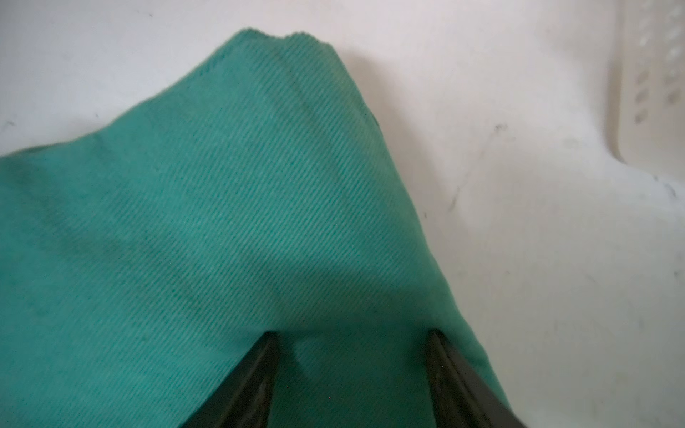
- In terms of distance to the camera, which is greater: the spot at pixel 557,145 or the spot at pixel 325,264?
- the spot at pixel 557,145
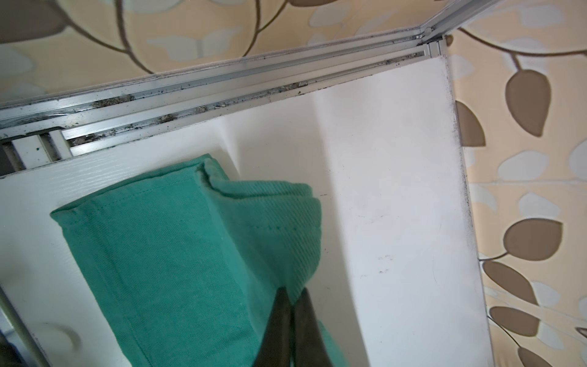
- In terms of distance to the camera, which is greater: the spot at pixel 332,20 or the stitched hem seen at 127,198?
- the spot at pixel 332,20
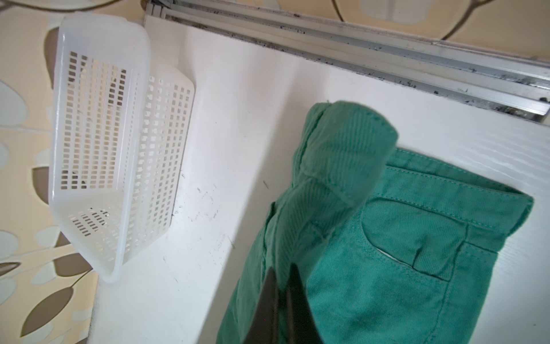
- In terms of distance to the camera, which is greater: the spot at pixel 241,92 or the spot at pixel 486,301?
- the spot at pixel 241,92
